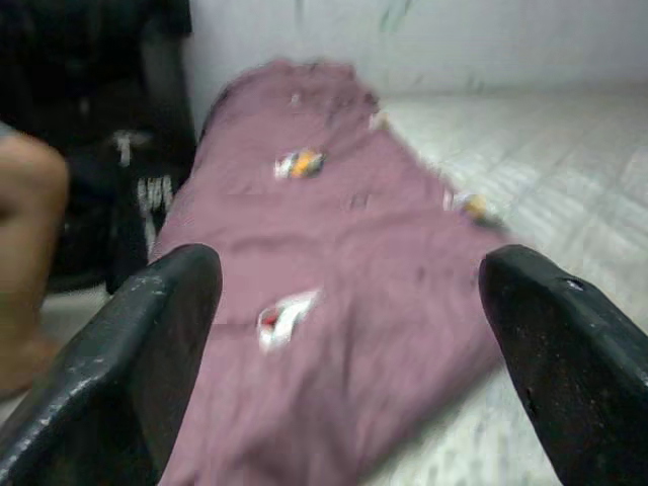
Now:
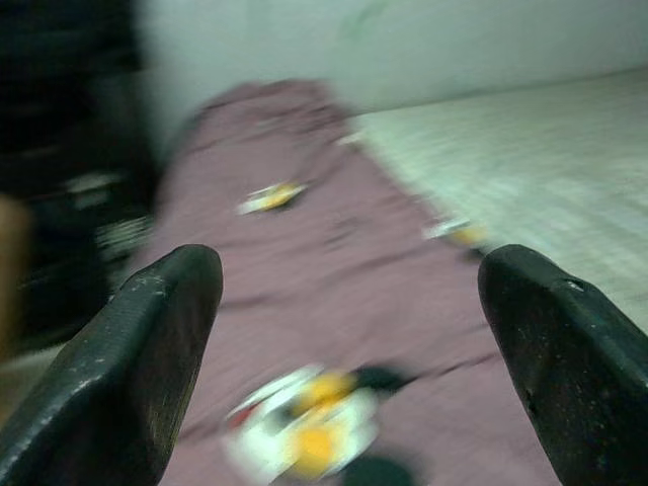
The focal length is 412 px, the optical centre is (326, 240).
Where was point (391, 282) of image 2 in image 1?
[400, 238]
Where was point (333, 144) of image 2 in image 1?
[359, 123]
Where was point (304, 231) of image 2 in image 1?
[326, 193]
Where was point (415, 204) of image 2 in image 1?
[431, 180]
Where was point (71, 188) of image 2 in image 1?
[116, 143]
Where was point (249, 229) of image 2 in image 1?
[276, 188]
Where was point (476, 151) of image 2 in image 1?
[493, 141]
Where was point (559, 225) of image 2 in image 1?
[560, 209]
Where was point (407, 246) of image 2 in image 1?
[418, 212]
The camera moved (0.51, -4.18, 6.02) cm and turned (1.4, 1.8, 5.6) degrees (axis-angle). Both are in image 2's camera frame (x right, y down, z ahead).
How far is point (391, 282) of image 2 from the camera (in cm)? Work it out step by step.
Match in image 1: (400, 238)
Lens distortion: small
Without the rotation = (400, 238) rotated by (-1.4, -1.8, -5.6) degrees = (387, 241)
Parallax in y = 241 - 282 = -41 px
Pixels from centre = 241 - 240 = 1 px
Depth = (focal length × move down - pixels from centre × move ahead) / parallax = (412 × (-4.18) - 1 × 6.02) / (-41) = (-1722.16 - 6.02) / (-41) = -1728.18 / (-41) = 42.2 cm
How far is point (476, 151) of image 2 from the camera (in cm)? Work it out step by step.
Match in image 1: (493, 141)
Lens distortion: small
Without the rotation = (493, 141) rotated by (-1.4, -1.8, -5.6) degrees = (467, 138)
Parallax in y = 138 - 151 = -13 px
Pixels from centre = 138 - 240 = -102 px
Depth = (focal length × move down - pixels from centre × move ahead) / parallax = (412 × (-4.18) - (-102) × 6.02) / (-13) = (-1722.16 - (-614.04)) / (-13) = -1108.12 / (-13) = 85.2 cm
